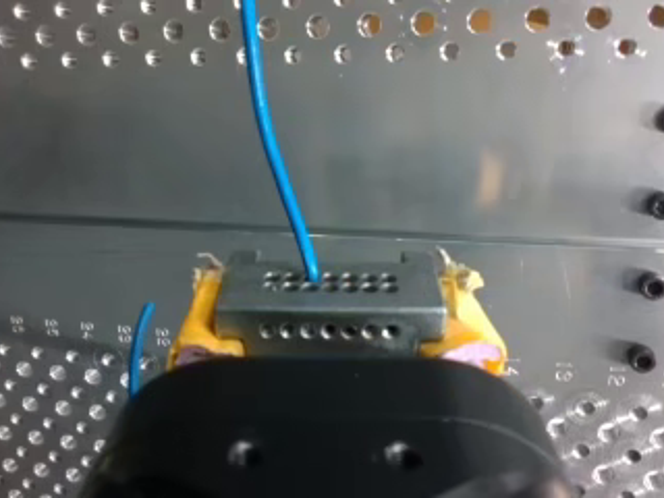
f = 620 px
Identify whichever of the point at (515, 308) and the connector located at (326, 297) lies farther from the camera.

The point at (515, 308) is more distant.

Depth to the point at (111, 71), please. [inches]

10.7 in.

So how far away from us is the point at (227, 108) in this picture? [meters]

I'd estimate 0.263 m.

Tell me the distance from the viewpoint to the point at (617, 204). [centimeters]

Depth: 23.3 cm.

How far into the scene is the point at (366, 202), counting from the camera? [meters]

About 0.257 m.

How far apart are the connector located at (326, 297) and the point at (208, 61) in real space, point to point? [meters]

It's about 0.173 m.

